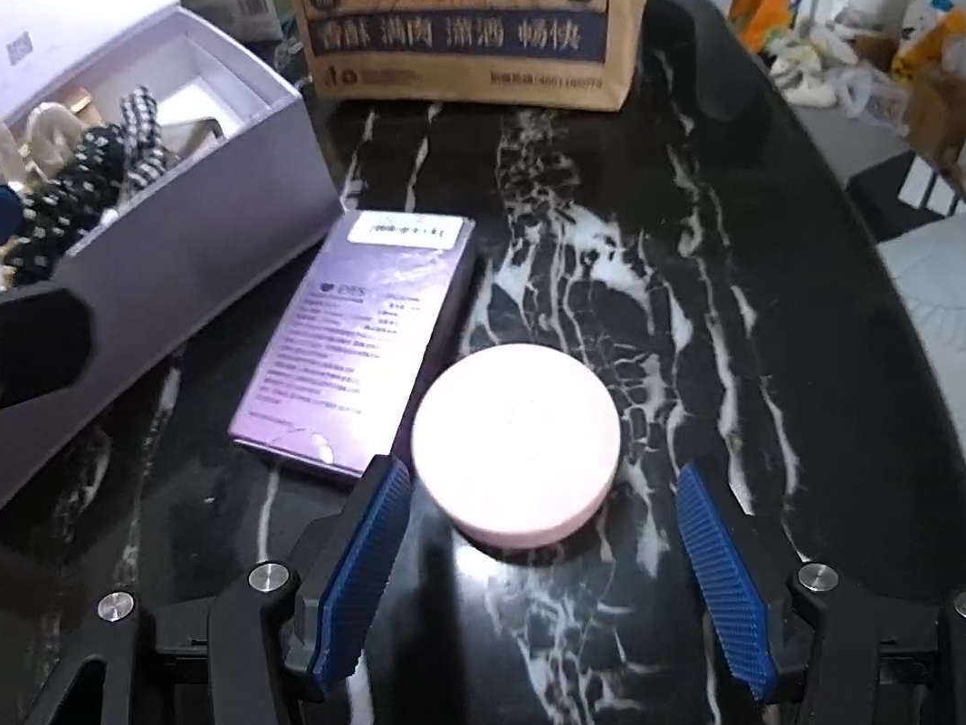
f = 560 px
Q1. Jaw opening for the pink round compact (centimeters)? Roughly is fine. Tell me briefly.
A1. 5 cm wide.

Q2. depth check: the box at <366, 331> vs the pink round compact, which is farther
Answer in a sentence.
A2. The box is further away.

